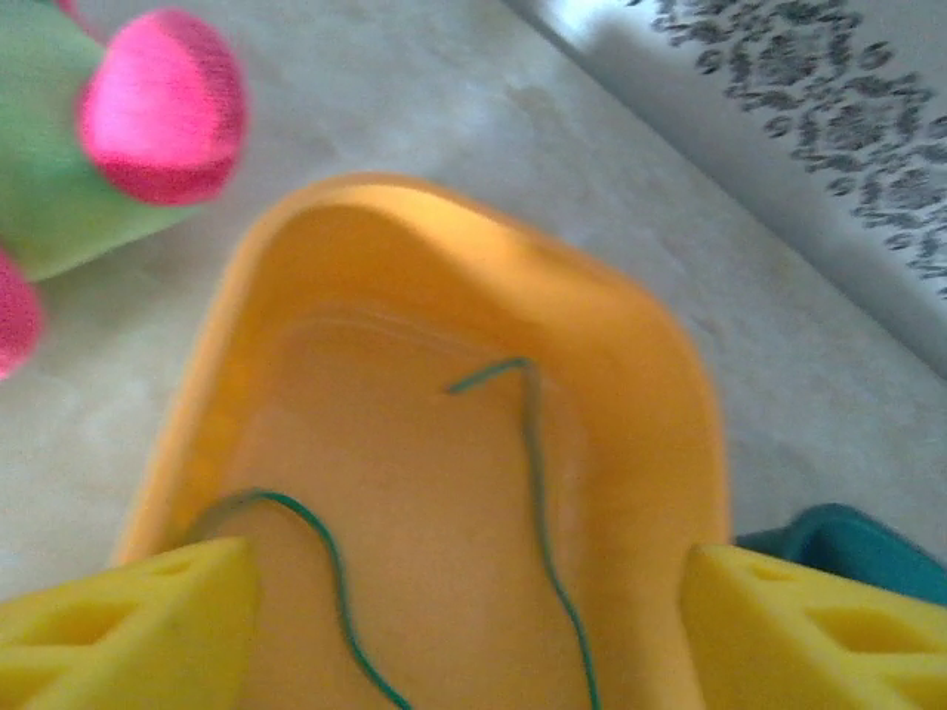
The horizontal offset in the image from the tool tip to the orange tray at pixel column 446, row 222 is 0.7 cm left.
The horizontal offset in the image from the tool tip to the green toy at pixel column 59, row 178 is 9.5 cm left.
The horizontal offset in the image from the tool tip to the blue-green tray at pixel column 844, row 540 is 14.6 cm right.
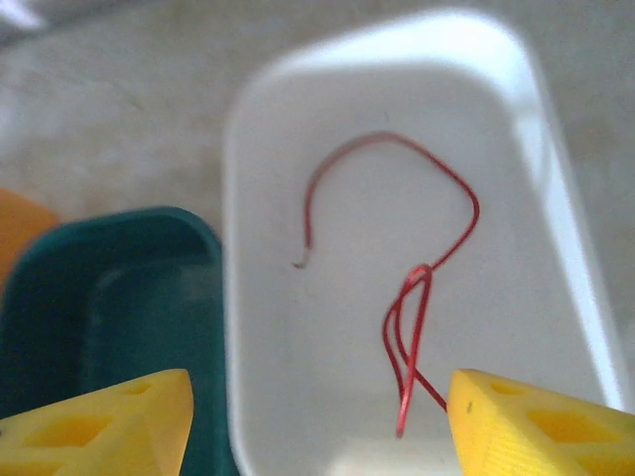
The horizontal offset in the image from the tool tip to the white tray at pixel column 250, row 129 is 4.0 cm left.
